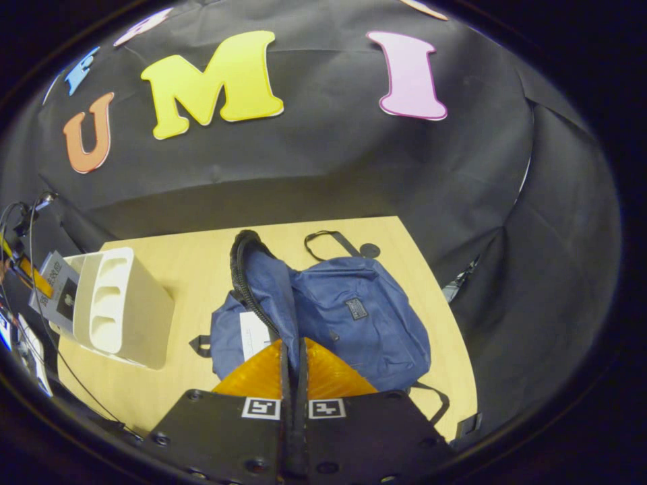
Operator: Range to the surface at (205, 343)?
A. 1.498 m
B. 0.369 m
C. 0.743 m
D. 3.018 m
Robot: B
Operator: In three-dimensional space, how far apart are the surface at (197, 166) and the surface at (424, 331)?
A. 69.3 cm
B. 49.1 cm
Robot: A
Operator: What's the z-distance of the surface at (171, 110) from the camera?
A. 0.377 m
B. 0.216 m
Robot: A
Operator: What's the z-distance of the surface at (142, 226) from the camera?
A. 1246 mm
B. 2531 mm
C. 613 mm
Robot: C
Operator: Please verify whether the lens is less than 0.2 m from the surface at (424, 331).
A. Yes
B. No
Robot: B
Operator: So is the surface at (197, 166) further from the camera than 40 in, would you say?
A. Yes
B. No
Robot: B
